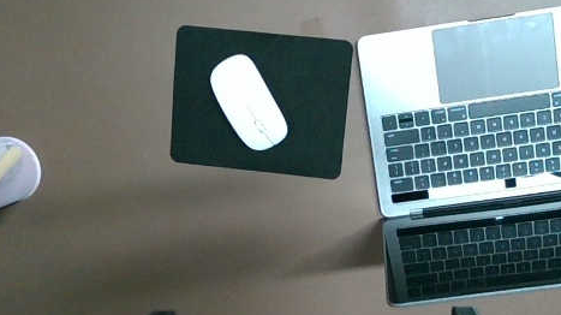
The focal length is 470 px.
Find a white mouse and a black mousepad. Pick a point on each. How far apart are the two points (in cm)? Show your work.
White mouse: at (248, 101), depth ≈ 52.0 cm
Black mousepad: at (305, 108), depth ≈ 54.1 cm
Difference in the image plane ≈ 6.3 cm
Depth difference = 54.1 − 52.0 = 2.1 cm
Total distance = √(difference in the image plane² + depth difference²) = √(6.3² + 2.1²) = 6.6 cm
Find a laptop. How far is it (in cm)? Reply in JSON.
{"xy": [506, 132], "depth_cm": 52.9}
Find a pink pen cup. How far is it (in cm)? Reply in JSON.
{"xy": [0, 174], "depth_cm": 51.9}
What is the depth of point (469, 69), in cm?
52.2
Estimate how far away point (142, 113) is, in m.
0.552
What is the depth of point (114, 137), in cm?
55.8
